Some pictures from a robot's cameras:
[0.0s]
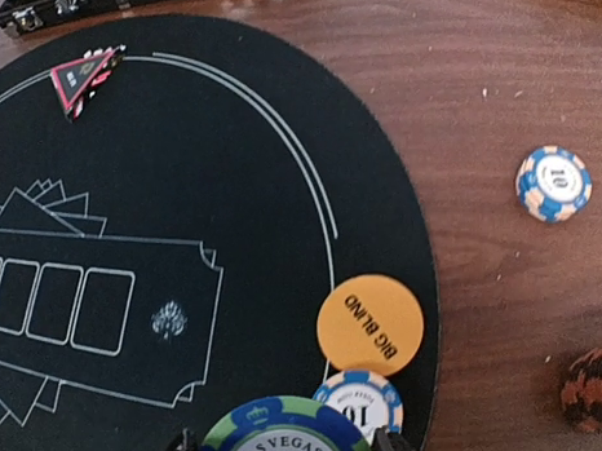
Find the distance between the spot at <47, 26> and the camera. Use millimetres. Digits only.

344

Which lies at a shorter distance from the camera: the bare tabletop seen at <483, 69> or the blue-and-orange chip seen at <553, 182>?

blue-and-orange chip

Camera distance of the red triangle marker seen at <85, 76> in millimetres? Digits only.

285

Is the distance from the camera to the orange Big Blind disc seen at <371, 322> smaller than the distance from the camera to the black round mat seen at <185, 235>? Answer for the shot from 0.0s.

yes

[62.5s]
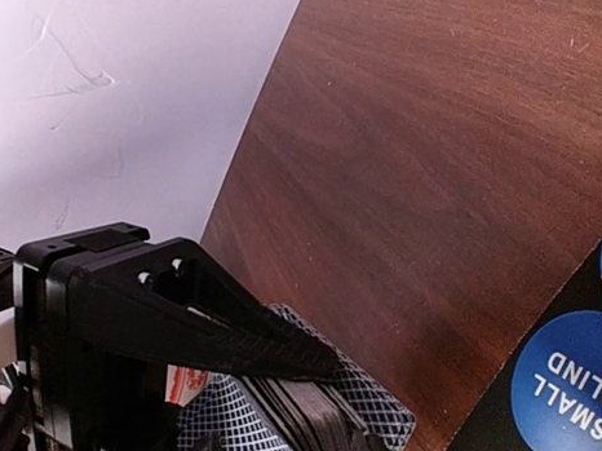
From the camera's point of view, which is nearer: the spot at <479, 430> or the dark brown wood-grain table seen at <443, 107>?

spot at <479, 430>

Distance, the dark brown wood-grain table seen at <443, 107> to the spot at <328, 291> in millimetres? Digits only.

113

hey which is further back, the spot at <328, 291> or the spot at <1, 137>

spot at <1, 137>

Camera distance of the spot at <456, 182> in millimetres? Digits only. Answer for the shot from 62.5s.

175

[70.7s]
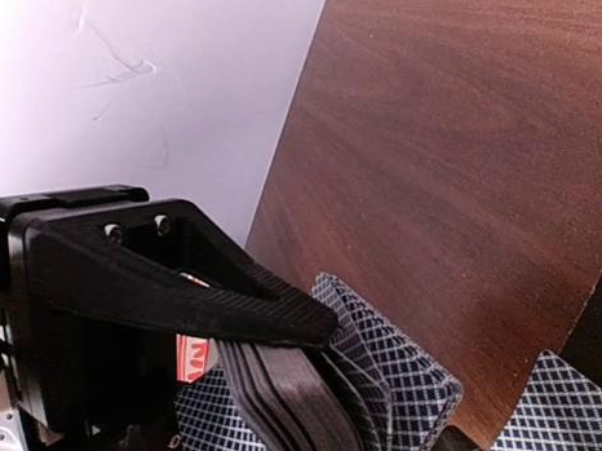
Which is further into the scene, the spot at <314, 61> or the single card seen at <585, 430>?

spot at <314, 61>

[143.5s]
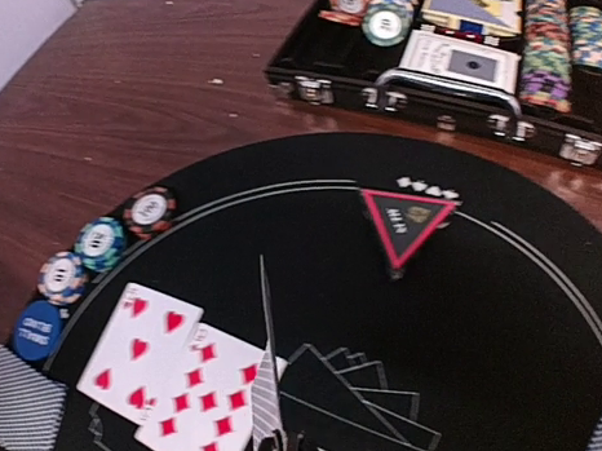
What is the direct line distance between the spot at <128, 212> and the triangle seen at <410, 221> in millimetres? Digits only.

202

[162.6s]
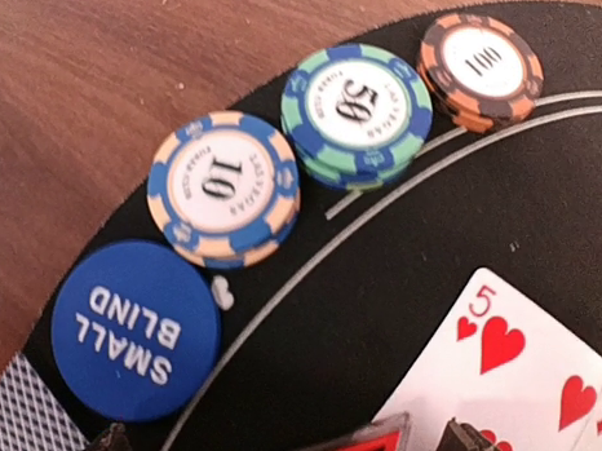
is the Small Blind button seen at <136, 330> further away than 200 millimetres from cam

no

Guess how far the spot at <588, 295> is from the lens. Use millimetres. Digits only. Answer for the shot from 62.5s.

114

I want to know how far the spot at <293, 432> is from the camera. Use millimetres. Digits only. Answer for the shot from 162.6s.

100

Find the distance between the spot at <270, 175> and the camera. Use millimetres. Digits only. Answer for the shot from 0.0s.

240

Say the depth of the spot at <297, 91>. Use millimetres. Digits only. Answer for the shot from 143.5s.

345

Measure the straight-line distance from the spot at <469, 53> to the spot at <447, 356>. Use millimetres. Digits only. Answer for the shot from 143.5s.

236

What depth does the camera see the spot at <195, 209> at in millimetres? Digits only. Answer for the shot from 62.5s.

497

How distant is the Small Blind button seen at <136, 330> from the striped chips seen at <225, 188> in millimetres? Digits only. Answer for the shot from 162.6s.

43

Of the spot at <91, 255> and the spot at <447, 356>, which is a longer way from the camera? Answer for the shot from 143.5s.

spot at <91, 255>

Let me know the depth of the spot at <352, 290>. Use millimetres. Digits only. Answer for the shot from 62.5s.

220

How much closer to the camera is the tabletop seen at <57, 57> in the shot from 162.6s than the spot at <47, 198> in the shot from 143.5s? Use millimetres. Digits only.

214

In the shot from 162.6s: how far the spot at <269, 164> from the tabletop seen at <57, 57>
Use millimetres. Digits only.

104

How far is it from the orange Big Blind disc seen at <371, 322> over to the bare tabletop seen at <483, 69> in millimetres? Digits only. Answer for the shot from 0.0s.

180

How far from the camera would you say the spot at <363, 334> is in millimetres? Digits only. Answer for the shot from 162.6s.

107

